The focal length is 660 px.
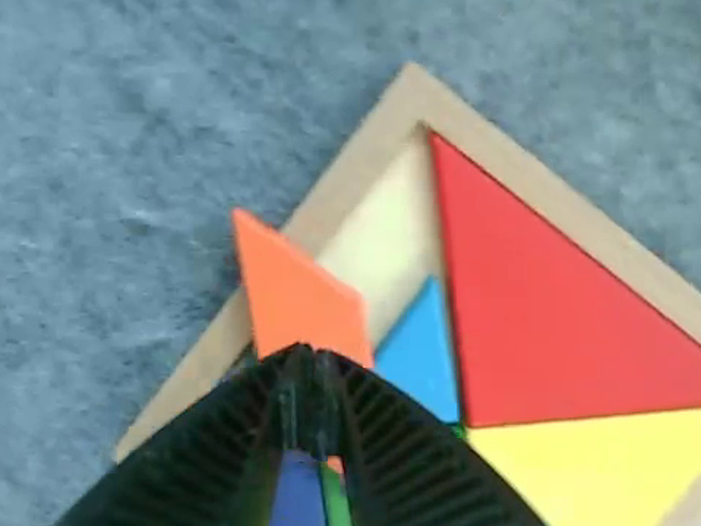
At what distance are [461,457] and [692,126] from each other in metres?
0.108

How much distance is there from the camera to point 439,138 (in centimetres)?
15.1

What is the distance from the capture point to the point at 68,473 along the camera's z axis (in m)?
0.173

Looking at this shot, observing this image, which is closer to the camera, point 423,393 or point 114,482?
point 114,482

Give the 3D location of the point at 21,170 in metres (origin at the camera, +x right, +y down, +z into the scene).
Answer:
(-0.081, -0.023, 0.164)

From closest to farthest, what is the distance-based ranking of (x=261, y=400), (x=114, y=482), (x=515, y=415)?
1. (x=114, y=482)
2. (x=261, y=400)
3. (x=515, y=415)

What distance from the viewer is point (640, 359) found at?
0.154 meters

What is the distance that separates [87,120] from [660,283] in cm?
14.2

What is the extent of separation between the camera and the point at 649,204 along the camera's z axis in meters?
0.159

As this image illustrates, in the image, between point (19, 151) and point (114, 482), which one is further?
point (19, 151)

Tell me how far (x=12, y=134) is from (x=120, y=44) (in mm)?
35

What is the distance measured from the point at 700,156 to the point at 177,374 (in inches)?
5.36

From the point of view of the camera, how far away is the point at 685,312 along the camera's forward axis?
0.501 feet

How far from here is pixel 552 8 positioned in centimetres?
15.5

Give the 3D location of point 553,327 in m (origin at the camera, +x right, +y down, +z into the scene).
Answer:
(0.047, 0.015, 0.154)

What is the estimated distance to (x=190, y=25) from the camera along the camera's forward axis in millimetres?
159

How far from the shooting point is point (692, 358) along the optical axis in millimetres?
153

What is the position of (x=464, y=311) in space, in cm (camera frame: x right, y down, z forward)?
(2.7, 1.1, 15.4)

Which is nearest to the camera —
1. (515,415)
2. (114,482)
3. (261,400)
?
(114,482)

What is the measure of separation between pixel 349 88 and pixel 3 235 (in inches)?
3.69

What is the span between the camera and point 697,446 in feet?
0.511

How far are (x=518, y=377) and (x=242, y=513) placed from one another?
0.086 meters

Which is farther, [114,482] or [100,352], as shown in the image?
[100,352]
